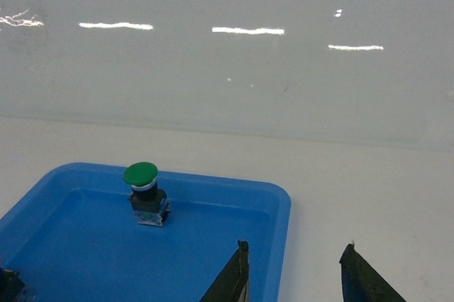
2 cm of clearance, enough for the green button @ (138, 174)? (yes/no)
No

